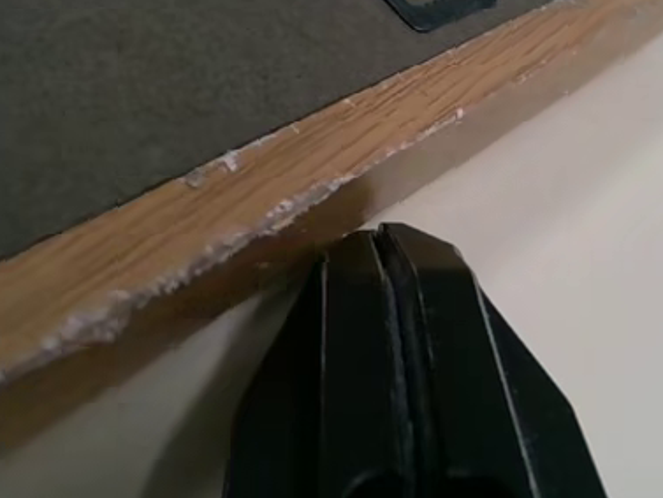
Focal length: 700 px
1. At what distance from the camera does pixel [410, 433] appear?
61 mm
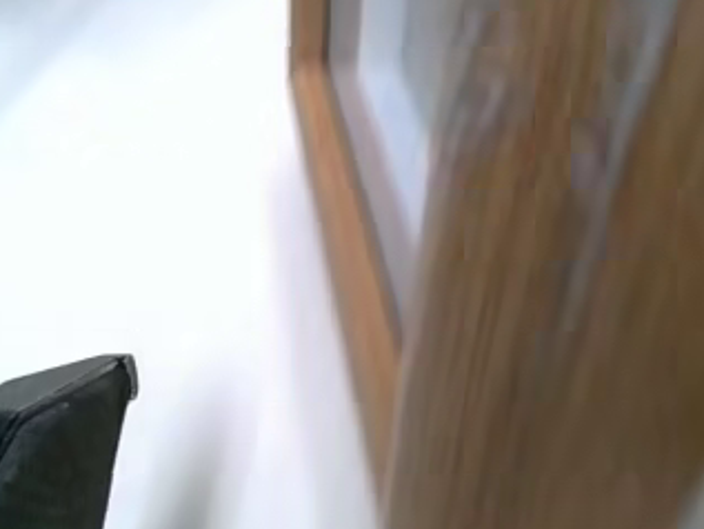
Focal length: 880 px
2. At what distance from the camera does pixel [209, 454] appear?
135 mm
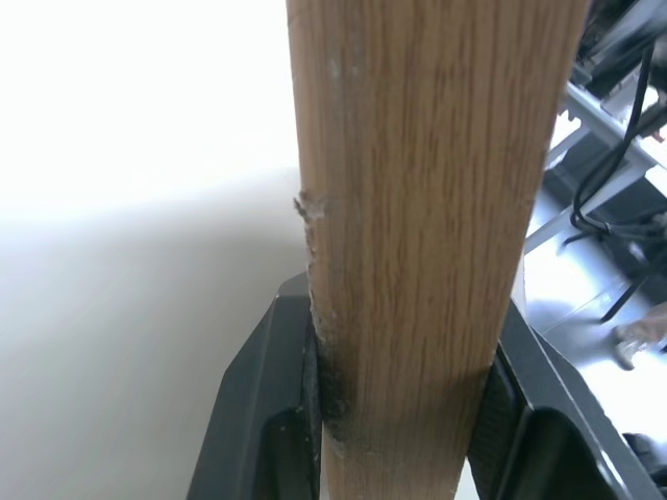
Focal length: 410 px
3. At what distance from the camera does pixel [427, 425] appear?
67 mm
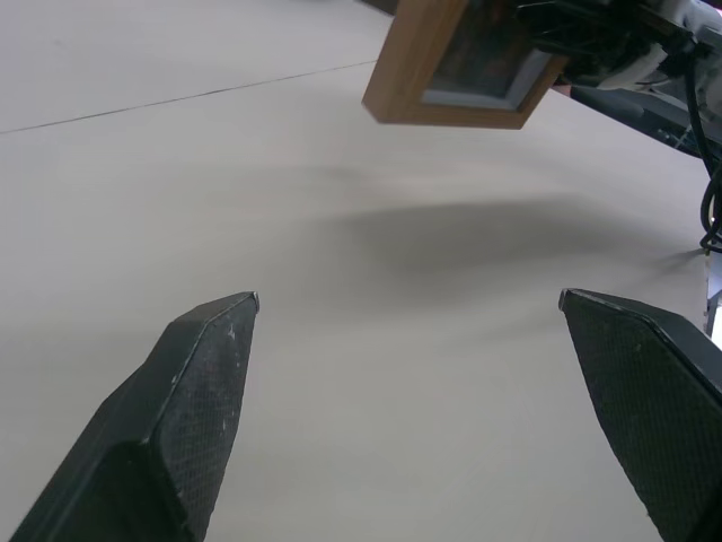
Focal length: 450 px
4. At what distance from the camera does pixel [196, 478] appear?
65 mm
